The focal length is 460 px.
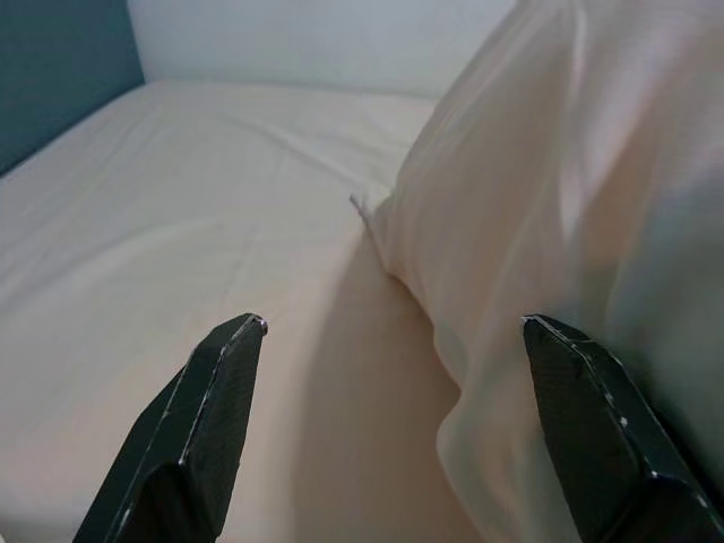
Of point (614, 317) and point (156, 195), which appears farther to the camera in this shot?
point (156, 195)

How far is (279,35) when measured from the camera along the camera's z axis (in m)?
0.879

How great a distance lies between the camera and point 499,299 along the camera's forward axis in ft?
0.407

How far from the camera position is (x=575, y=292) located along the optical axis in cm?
10.2

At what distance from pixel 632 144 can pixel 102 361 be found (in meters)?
0.425

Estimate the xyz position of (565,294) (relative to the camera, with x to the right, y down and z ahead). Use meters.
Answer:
(0.046, 0.005, 0.105)

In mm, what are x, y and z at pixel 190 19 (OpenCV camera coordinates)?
(-332, -482, 879)

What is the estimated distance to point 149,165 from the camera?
2.181ft

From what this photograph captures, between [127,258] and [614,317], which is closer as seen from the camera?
[614,317]

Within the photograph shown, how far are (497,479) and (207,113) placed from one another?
0.812 metres

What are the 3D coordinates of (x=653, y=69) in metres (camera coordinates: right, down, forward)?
(0.062, -0.043, 0.098)

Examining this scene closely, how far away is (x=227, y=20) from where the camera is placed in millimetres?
873

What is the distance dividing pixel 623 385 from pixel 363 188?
1.811 feet

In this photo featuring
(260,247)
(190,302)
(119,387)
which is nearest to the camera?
(119,387)

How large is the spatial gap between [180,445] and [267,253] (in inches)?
17.69

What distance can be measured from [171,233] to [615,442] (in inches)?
21.33

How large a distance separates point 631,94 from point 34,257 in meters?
0.585

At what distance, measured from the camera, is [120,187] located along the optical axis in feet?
2.032

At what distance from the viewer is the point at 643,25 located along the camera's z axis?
104 millimetres

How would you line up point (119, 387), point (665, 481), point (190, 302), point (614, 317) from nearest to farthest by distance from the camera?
point (665, 481), point (614, 317), point (119, 387), point (190, 302)

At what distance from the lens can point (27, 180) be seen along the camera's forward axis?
0.626 metres

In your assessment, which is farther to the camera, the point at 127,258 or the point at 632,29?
the point at 127,258

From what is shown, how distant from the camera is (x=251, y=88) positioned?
874 millimetres
